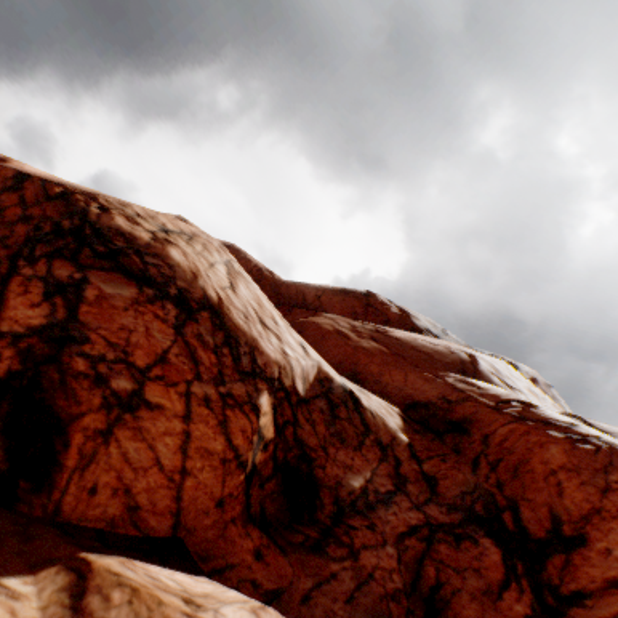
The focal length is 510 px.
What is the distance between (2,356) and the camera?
714 centimetres

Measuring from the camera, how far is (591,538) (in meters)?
11.4

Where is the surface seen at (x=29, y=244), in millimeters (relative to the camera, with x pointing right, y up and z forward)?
(-4708, 1084, 8062)

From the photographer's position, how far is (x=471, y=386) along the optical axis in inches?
645

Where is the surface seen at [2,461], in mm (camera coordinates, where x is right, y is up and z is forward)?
(-4570, -2287, 7022)

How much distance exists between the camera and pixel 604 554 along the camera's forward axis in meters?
11.2

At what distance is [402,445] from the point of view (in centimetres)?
1268

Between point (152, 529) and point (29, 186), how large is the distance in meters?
6.31

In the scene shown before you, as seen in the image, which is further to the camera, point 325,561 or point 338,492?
point 338,492

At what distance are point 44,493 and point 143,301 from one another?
345cm

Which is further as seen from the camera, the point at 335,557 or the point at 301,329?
the point at 301,329

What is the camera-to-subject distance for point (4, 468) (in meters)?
7.04

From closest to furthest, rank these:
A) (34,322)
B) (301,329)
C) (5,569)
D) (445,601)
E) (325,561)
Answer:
(5,569) → (34,322) → (325,561) → (445,601) → (301,329)

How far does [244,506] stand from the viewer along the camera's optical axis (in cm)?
927

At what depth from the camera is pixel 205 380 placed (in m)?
8.91

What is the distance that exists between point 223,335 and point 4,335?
3.79 m

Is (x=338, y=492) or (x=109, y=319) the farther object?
(x=338, y=492)

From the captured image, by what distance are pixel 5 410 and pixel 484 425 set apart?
38.5 feet

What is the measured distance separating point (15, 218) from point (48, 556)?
17.8ft

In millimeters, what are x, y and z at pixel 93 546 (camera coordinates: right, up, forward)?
(-3087, -3408, 6892)

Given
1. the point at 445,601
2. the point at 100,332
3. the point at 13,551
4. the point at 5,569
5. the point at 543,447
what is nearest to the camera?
the point at 5,569

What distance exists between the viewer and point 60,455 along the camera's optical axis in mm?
7383

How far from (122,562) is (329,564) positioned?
427 cm
